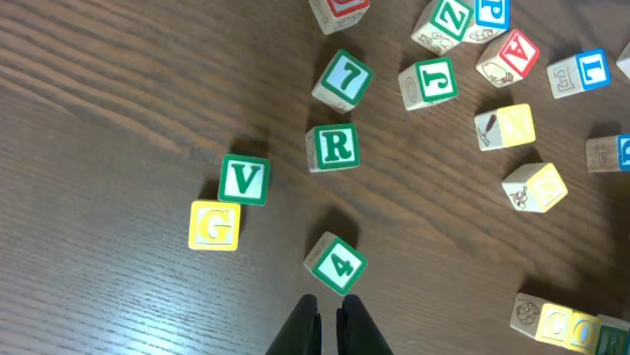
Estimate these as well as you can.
Question: What's the depth of pixel (370, 42) in this frame?
1: 13.6 cm
2: 64.2 cm
3: 29.6 cm
Answer: 3: 29.6 cm

Question: What's the depth of pixel (276, 146) in this frame?
1: 14.5 cm
2: 7.6 cm
3: 3.9 cm
4: 27.9 cm
Answer: 4: 27.9 cm

Question: What's the depth of pixel (508, 215) in this frame?
1: 55.4 cm
2: 31.8 cm
3: 18.3 cm
Answer: 2: 31.8 cm

Question: What's the depth of pixel (607, 241) in this frame?
1: 33.9 cm
2: 19.4 cm
Answer: 1: 33.9 cm

